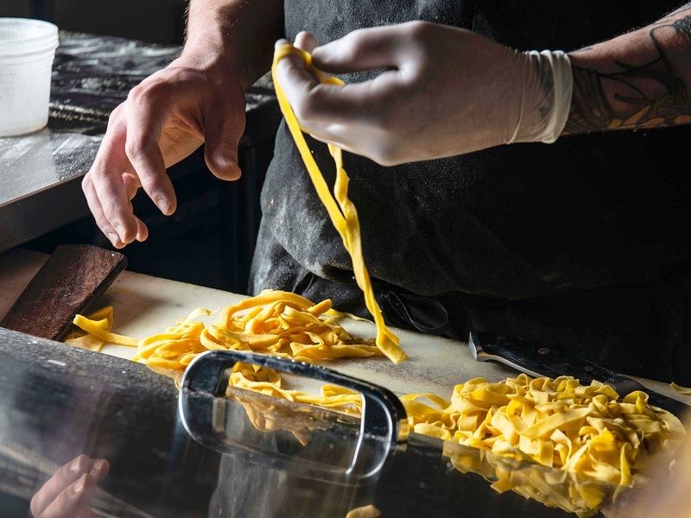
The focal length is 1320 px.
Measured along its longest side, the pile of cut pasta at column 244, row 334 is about 21.7 centimeters.
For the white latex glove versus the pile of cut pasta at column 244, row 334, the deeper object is the pile of cut pasta.
